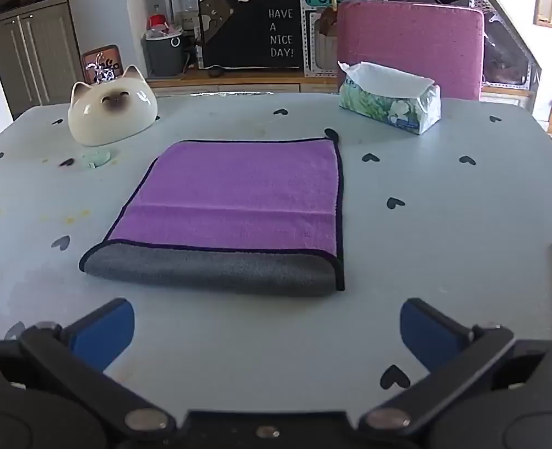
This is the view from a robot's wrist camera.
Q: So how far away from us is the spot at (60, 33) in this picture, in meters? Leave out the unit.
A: 2.176
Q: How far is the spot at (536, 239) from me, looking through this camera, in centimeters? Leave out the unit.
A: 44.0
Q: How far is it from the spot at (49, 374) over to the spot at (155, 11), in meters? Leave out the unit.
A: 2.766
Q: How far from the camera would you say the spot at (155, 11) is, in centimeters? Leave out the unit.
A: 233.1
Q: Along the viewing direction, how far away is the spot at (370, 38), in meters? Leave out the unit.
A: 1.766
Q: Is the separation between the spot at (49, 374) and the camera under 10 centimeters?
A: Yes.
